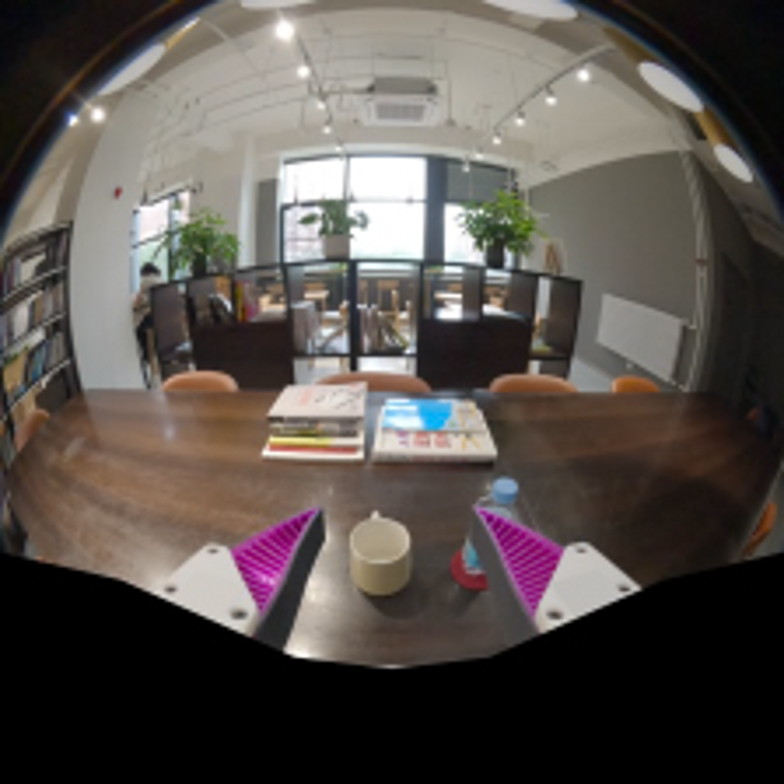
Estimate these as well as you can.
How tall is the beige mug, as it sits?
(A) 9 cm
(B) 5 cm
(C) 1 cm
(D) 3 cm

(A) 9 cm

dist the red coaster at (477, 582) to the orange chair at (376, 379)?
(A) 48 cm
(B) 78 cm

(B) 78 cm

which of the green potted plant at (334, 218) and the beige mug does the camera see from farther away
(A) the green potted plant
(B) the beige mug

(A) the green potted plant

